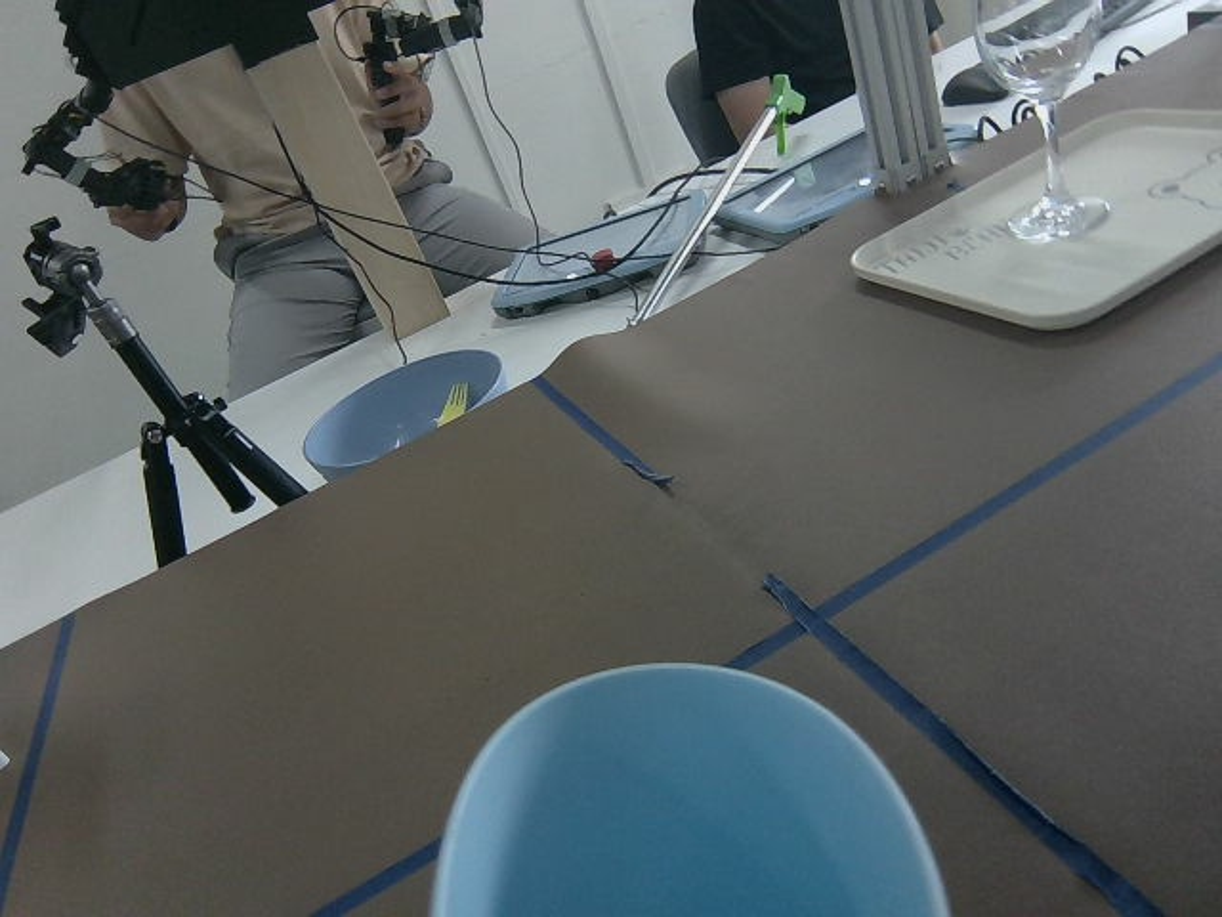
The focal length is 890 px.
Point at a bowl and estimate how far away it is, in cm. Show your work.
Position in the image: (392, 409)
Endpoints: (306, 454), (498, 358)
Size in pixels = √((498 − 306)² + (454 − 358)²) = 215 px
True size ≈ 19.3 cm
Distance from the camera = focal length × true size ÷ size in pixels = 890 × 19.3 ÷ 215 = 79.9 cm
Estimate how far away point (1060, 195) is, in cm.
64.2
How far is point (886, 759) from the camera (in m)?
0.336
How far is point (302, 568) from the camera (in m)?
0.609
